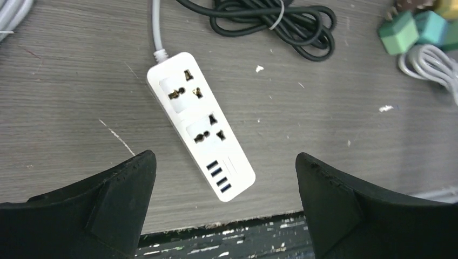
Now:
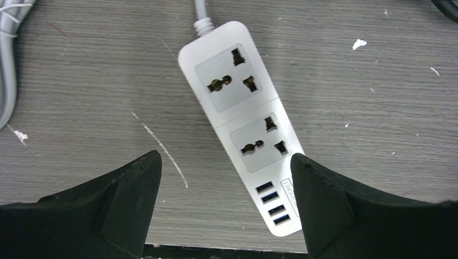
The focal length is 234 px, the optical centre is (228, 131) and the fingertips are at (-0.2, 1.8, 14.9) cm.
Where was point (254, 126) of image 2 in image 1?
[202, 121]
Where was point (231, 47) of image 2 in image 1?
[183, 68]
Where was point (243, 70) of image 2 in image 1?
[192, 84]
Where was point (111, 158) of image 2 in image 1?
[79, 162]
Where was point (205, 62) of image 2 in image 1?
[166, 79]
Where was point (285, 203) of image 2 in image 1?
[227, 175]
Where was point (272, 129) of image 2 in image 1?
[214, 123]
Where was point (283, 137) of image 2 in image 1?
[222, 128]
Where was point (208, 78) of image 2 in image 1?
[169, 89]
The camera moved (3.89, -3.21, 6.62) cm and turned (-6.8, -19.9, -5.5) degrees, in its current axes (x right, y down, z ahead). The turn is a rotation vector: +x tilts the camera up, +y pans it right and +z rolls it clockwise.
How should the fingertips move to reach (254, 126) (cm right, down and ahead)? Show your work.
Match in image 1: (202, 121)
Lens distortion: small
Corrected for the turn = (202, 121) rotated by (6.8, 19.9, 5.5) degrees = (287, 94)
Disparity in x = 287 - 254 = 33 px
Pixels from centre = 287 - 228 = 59 px
Depth = (focal length · move right - pixels from centre · move ahead) / disparity = (234 · 3.89 - 59 · 6.62) / 33 = (910.26 - 390.58) / 33 = 519.68 / 33 = 15.7 cm
Right of the camera = (x - centre x) · depth / focal length = (254 - 228) · 15.7 / 234 = 1.7 cm
Down from the camera = (y - centre y) · depth / focal length = (126 - 131) · 15.7 / 234 = -0.3 cm
Offset = (right, down, depth) - fingertips = (1.7, -0.3, 15.7) - (-0.2, 1.8, 14.9) = (1.9, -2.1, 0.8) cm
If I closed now, would that point be between the fingertips? no
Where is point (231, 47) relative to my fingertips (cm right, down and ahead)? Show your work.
Match in image 1: (183, 68)
Lens distortion: small
Corrected for the turn = (183, 68) rotated by (6.8, 19.9, 5.5) degrees = (273, 37)
Disparity in x = 273 - 231 = 42 px
Pixels from centre = 273 - 228 = 45 px
Depth = (focal length · move right - pixels from centre · move ahead) / disparity = (234 · 3.89 - 45 · 6.62) / 42 = (910.26 - 297.9) / 42 = 612.36 / 42 = 14.6 cm
Right of the camera = (x - centre x) · depth / focal length = (231 - 228) · 14.6 / 234 = 0.2 cm
Down from the camera = (y - centre y) · depth / focal length = (47 - 131) · 14.6 / 234 = -5.2 cm
Offset = (right, down, depth) - fingertips = (0.2, -5.2, 14.6) - (-0.2, 1.8, 14.9) = (0.4, -7.0, -0.3) cm
If I closed now, would that point be between the fingertips? no
